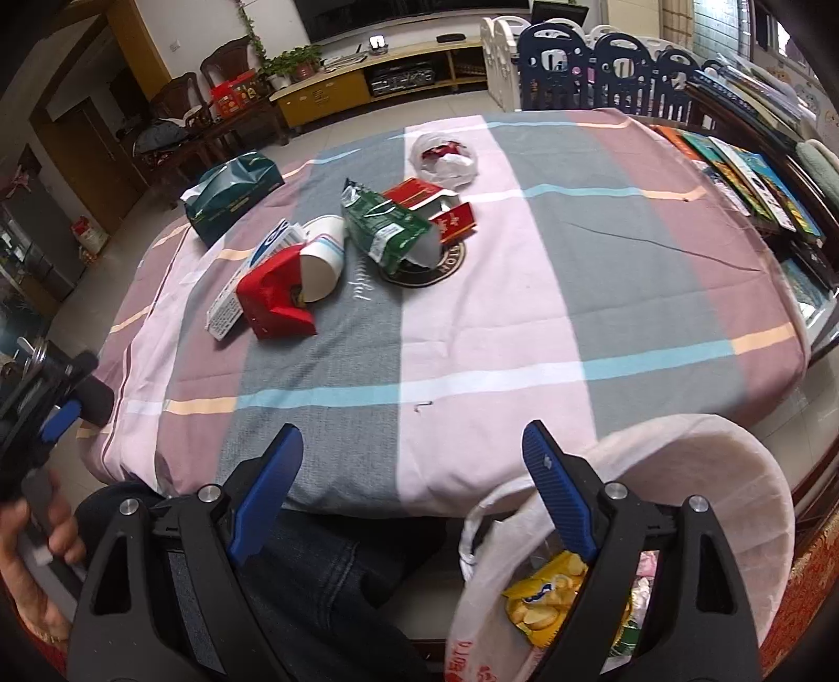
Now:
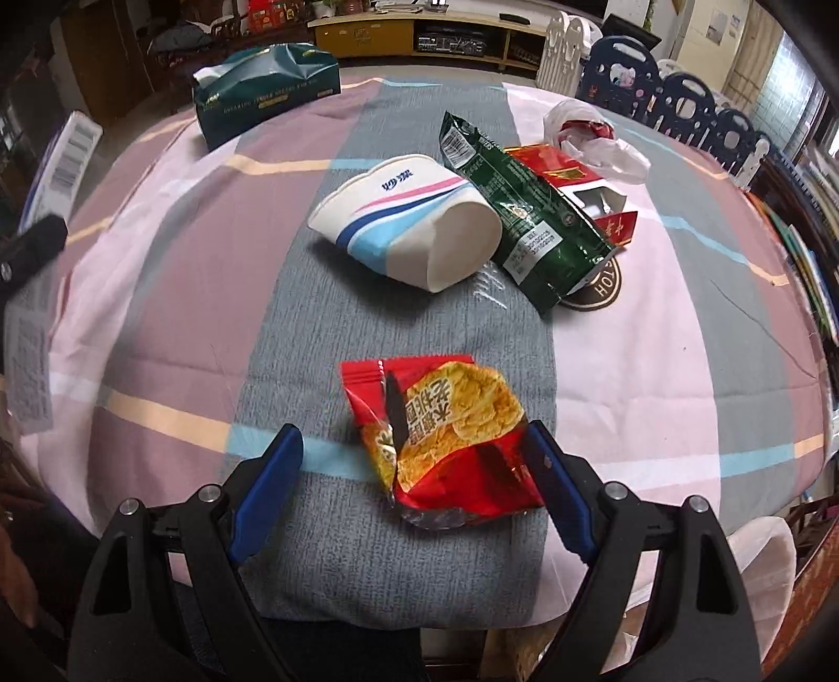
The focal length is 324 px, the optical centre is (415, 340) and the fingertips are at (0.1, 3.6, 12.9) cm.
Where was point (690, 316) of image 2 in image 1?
[539, 260]
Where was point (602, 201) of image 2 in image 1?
[441, 206]
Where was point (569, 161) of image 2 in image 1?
[422, 185]
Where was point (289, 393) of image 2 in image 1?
[263, 373]
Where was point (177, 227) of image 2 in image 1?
[197, 302]
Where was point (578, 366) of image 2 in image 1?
[419, 321]
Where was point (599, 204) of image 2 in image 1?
[440, 209]
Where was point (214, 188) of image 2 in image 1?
[213, 275]
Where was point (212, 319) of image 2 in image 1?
[223, 348]
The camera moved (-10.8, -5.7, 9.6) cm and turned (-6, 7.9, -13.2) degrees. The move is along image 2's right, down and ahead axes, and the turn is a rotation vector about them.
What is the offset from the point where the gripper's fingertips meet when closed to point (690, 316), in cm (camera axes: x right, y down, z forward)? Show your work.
Same point in image 1: (539, 260)
Lens distortion: too large to triangulate
Depth ≈ 16.6 cm
Right of the camera ≈ 19.4 cm
Down from the camera ≈ -1.7 cm
From the fingertips = (right, down, depth) − fingertips = (19.4, -1.7, 16.6) − (0.1, 3.6, 12.9) = (19.3, -5.3, 3.7) cm
Is that point where the fingertips would close? no
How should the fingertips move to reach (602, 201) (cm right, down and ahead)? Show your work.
Same point in image 1: (441, 206)
Lens distortion: too large to triangulate
Depth ≈ 17.5 cm
Right of the camera ≈ 12.4 cm
Down from the camera ≈ -9.2 cm
From the fingertips = (right, down, depth) − fingertips = (12.4, -9.2, 17.5) − (0.1, 3.6, 12.9) = (12.3, -12.8, 4.6) cm
Is that point where the fingertips would close? no
